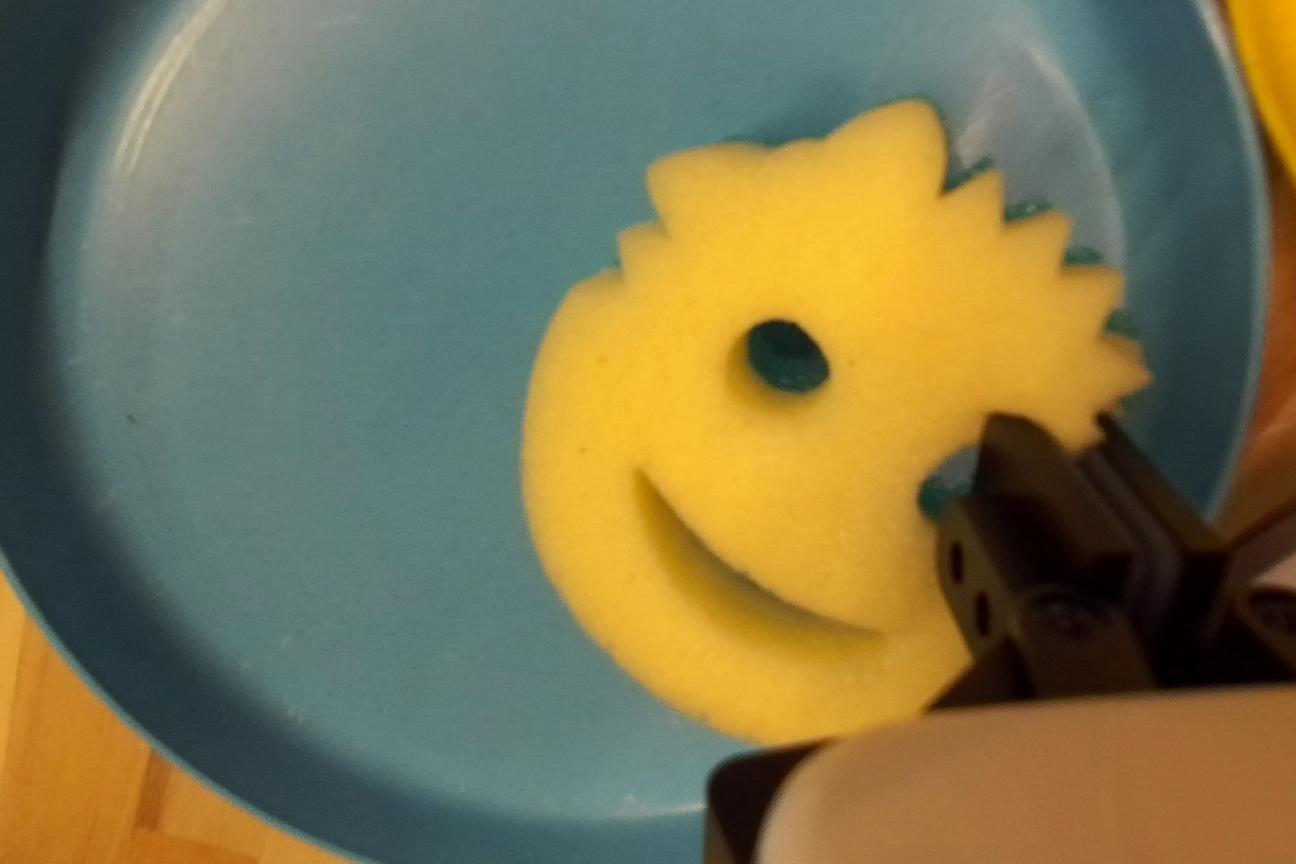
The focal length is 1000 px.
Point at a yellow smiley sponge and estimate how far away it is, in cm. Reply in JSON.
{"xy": [830, 313], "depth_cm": 14.9}
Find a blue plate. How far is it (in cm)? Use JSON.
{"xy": [281, 200], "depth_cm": 19.2}
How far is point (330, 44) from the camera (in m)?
0.179
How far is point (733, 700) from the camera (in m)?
0.171
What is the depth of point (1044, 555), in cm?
12.9
